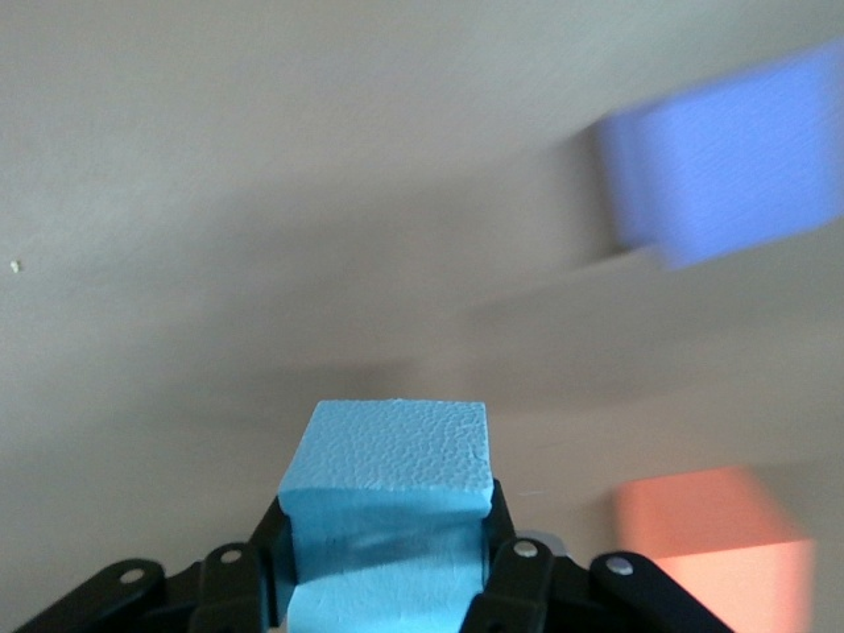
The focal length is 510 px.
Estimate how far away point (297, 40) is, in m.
0.225
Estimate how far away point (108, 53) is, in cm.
23.0
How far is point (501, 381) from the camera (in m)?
0.281
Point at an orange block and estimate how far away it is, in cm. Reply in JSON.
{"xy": [710, 526], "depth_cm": 26.4}
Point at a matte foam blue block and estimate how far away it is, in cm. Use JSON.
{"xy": [725, 168], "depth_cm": 18.2}
